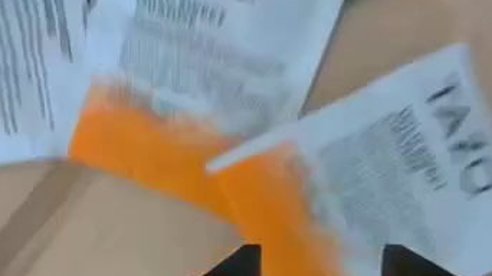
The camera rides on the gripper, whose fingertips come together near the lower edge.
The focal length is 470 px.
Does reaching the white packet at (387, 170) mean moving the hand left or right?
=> right
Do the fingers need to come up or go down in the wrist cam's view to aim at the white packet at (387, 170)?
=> up
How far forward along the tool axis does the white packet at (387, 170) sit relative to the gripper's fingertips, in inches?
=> 1.4in
